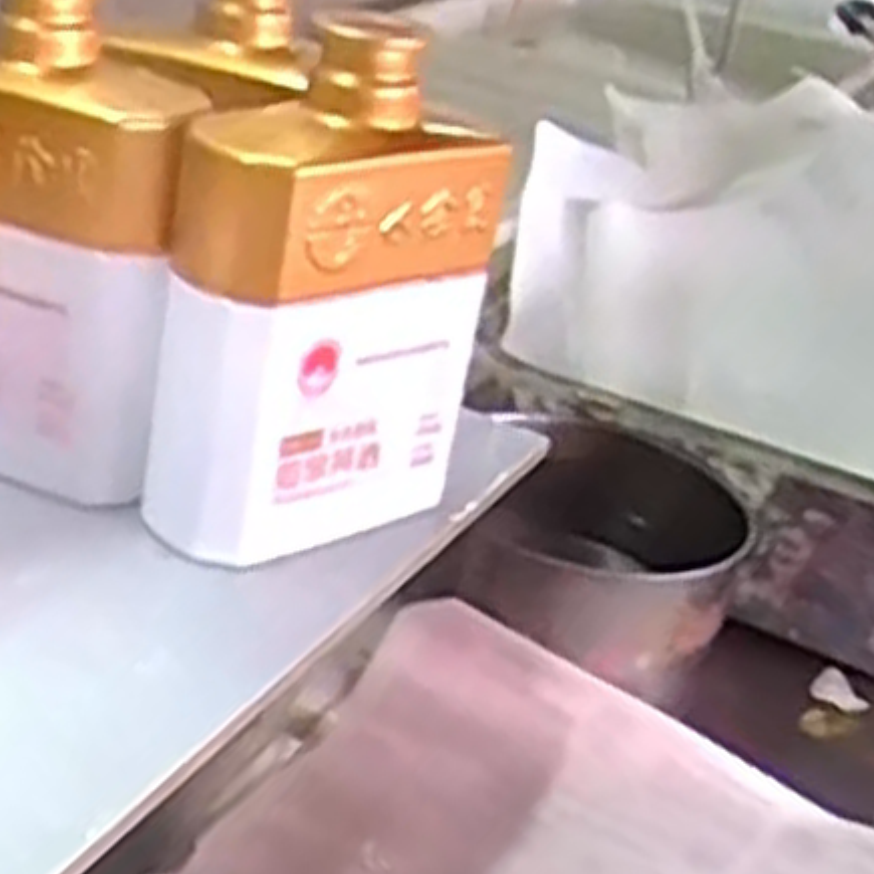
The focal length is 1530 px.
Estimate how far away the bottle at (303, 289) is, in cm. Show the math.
Opposite edges: (355, 11), (285, 557)
Actual size ≈ 17.6 cm
Apparent size = sqrt((355 - 285)^2 + (557 - 11)^2) = 550 px
Depth = focal length * actual size / apparent size = 1530 * 17.6 / 550 = 49.0 cm
